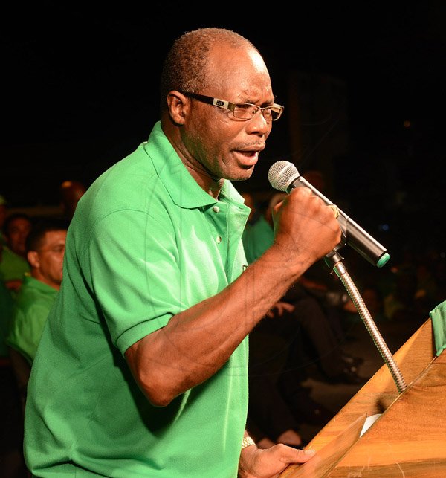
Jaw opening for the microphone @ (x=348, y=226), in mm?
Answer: Somewhere near 57 mm.
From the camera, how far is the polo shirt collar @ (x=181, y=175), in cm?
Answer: Close to 164.8 cm.
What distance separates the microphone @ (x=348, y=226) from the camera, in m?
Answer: Approximately 1.541 m.
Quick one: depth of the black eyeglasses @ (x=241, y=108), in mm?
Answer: 1626 mm from the camera.
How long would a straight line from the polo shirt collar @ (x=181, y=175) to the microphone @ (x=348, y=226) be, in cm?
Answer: Around 29.4 cm, point to point.
